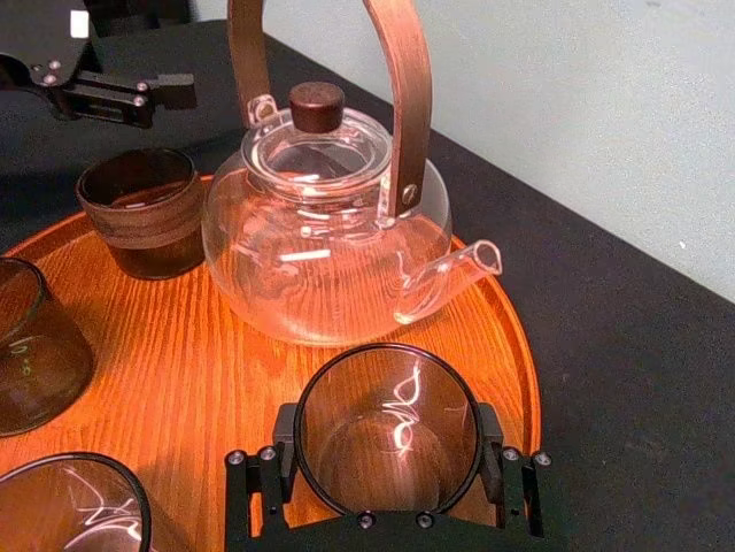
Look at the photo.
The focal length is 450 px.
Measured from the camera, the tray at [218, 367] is 247 mm away.
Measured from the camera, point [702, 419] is 230 mm away.
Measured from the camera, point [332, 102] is 208 mm away.
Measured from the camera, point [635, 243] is 333 mm away.
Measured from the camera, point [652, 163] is 301 mm away.
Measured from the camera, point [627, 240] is 337 mm away.
